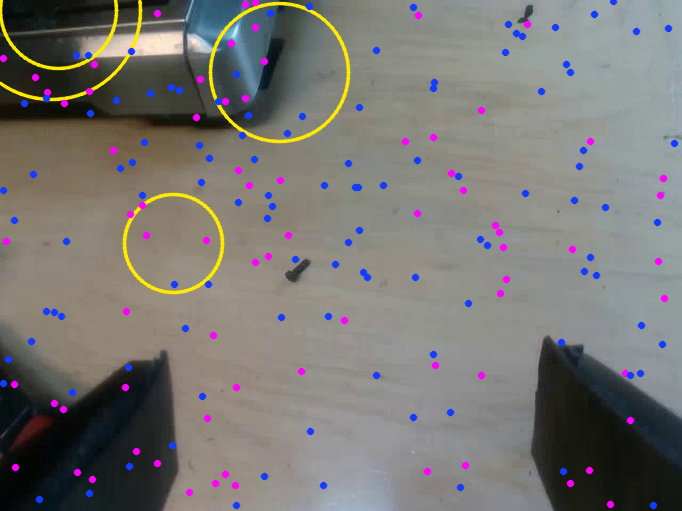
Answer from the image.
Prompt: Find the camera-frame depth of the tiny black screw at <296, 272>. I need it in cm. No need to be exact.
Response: Estimated at 31 centimetres.

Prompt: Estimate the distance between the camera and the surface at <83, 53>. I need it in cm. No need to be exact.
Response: 33 centimetres from the camera.

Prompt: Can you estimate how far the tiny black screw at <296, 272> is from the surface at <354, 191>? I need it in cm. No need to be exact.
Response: It comes to 5 centimetres.

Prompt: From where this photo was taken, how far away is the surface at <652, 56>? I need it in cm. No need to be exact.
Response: Somewhere near 32 centimetres.

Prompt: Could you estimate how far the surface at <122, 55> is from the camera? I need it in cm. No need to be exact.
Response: Close to 32 centimetres.

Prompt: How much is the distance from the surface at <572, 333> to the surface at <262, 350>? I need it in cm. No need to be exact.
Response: About 14 centimetres apart.

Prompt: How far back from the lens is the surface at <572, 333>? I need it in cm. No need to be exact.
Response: The surface at <572, 333> sits about 27 centimetres away.

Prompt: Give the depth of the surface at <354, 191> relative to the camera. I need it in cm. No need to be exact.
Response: It's roughly 33 centimetres from the lens.

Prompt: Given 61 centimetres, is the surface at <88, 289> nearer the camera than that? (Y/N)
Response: Y.

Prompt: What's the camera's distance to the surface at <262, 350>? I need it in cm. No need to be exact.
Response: About 30 centimetres from the camera.

